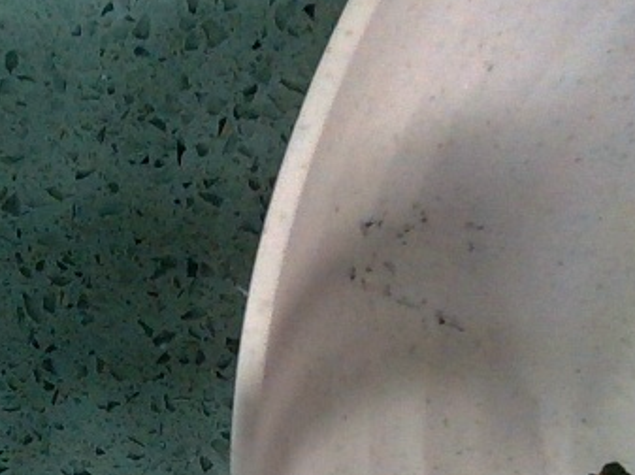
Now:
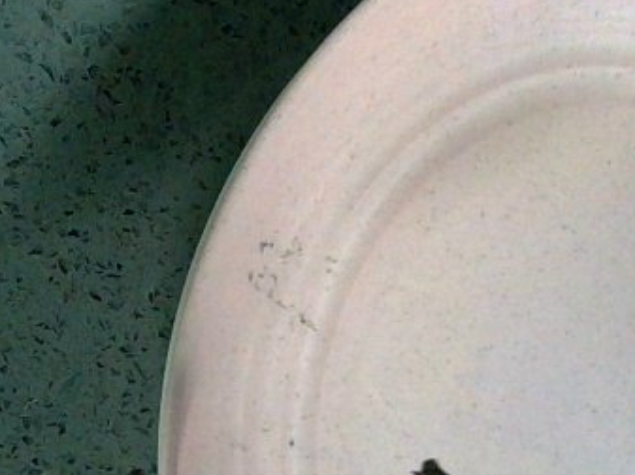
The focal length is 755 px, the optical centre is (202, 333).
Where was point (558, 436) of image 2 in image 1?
out of view
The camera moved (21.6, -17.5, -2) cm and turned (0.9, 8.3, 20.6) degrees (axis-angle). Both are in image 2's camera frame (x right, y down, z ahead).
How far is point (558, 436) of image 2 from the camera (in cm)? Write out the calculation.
Same point in image 1: out of view, so can't triangulate
Depth by eye: about 17.4 cm
